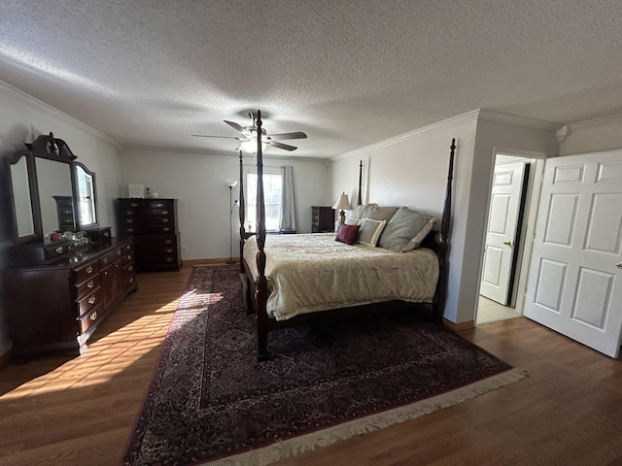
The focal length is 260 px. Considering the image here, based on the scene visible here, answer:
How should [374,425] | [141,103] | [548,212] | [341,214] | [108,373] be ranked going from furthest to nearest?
[341,214], [548,212], [141,103], [108,373], [374,425]

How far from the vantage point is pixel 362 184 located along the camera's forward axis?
4.81 metres

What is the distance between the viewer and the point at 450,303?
118 inches

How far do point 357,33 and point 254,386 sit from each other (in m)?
2.43

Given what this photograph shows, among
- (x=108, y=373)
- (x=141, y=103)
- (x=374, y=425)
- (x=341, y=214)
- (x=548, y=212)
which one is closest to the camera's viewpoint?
(x=374, y=425)

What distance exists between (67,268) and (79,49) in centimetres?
171

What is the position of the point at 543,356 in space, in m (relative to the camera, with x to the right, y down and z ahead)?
(2.21, 1.18, 2.50)

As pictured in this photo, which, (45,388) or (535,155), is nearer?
(45,388)

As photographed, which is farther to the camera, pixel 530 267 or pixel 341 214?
pixel 341 214

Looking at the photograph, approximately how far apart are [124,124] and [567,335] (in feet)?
19.0

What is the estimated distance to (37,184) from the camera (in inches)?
97.4

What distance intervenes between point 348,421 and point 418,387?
67 centimetres

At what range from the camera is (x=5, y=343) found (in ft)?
7.24

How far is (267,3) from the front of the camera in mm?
1230

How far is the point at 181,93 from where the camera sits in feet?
7.58

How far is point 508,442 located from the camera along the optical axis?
1597mm

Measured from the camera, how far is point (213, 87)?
7.18ft

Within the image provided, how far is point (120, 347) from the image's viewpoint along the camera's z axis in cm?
249

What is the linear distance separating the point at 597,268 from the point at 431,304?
5.22 ft

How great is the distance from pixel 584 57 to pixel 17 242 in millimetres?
4363

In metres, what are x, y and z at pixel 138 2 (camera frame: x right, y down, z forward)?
(-0.80, -1.07, 1.22)

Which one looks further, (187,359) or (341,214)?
(341,214)

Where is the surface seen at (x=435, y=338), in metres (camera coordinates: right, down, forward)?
(1.31, 1.10, 2.75)
